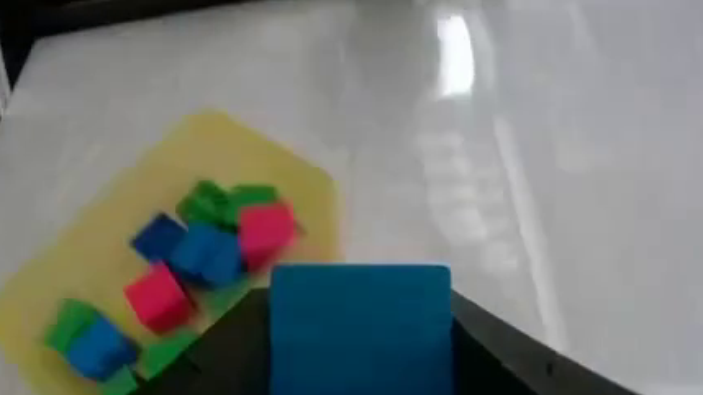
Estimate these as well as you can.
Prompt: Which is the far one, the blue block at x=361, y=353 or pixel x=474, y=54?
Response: The farther one is pixel x=474, y=54.

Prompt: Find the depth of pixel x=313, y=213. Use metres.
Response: The camera is 0.357 m from pixel x=313, y=213.

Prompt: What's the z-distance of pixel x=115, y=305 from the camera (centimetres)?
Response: Its depth is about 33.9 cm.

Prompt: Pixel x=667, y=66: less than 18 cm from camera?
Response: no

